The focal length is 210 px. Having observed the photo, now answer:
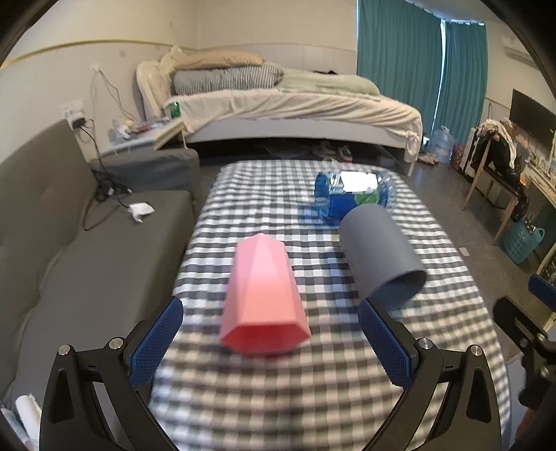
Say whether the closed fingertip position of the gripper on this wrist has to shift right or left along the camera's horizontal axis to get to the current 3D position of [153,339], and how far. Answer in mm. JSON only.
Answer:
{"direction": "left", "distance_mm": 49}

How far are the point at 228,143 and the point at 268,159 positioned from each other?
412 mm

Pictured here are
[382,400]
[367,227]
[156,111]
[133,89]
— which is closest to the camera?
[382,400]

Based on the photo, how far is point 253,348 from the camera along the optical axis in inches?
5.95

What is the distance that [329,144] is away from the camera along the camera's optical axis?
1640mm

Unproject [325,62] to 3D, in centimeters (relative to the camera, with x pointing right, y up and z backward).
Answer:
(72.5, 231.3, -204.5)

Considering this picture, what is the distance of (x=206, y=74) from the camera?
1.225 metres

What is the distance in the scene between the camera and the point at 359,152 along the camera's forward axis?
68.15 inches

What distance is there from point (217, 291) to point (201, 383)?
0.317 ft

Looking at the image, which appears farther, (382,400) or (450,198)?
(450,198)

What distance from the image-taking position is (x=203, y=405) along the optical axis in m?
0.129

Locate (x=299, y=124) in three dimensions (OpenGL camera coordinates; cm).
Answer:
(19.8, 78.2, -131.2)

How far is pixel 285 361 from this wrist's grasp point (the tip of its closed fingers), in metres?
0.079

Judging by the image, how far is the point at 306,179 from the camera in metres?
0.384

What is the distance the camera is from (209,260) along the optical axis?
0.242 meters

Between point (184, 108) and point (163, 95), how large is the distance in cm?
26.3

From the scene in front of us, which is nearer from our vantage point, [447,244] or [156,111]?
[447,244]

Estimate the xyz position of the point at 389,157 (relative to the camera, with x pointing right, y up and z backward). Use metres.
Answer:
(1.101, 0.738, -1.648)

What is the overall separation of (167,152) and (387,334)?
0.878m

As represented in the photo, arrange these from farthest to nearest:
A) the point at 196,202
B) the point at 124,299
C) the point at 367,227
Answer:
the point at 196,202 → the point at 124,299 → the point at 367,227

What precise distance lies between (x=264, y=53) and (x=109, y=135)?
2.251 meters

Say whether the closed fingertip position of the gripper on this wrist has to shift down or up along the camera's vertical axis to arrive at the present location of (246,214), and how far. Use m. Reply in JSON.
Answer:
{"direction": "up", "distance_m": 0.068}

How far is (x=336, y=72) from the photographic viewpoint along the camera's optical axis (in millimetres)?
2130

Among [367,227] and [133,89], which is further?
[133,89]

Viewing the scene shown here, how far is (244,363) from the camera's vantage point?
0.159 meters

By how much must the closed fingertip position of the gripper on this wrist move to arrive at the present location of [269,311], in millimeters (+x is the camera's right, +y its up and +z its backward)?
(0, -14, -6)

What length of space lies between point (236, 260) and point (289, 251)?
86mm
